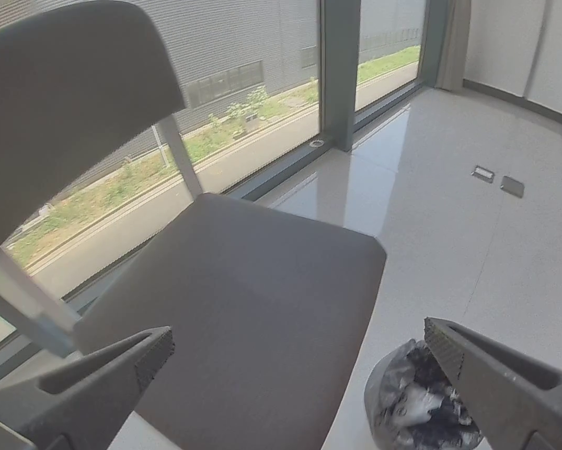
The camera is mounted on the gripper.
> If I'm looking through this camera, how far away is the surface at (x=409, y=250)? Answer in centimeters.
About 92.3 cm
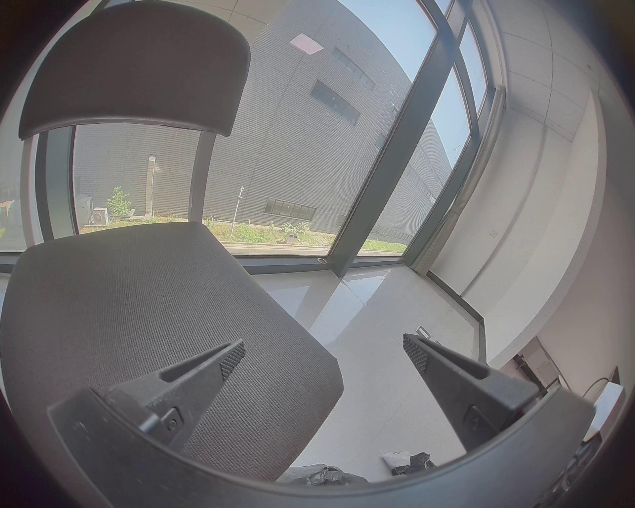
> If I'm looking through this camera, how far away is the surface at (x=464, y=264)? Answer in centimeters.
About 189.3 cm
